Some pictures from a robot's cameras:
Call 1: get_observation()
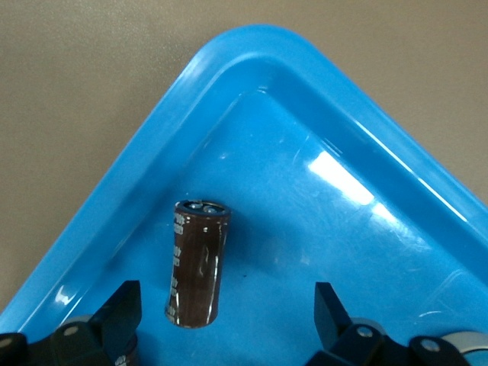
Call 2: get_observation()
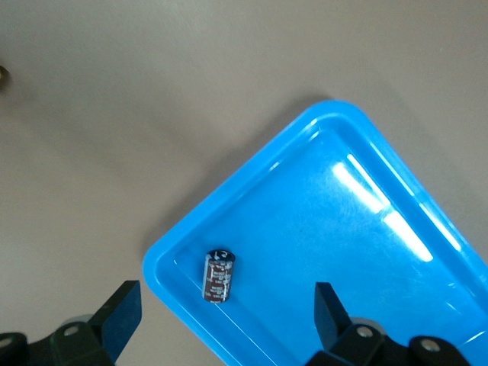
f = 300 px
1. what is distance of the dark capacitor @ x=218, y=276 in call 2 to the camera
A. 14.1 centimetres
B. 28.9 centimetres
B
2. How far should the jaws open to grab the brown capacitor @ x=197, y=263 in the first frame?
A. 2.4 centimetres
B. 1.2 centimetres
A
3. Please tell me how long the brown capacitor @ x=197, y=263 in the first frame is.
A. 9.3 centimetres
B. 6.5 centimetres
B
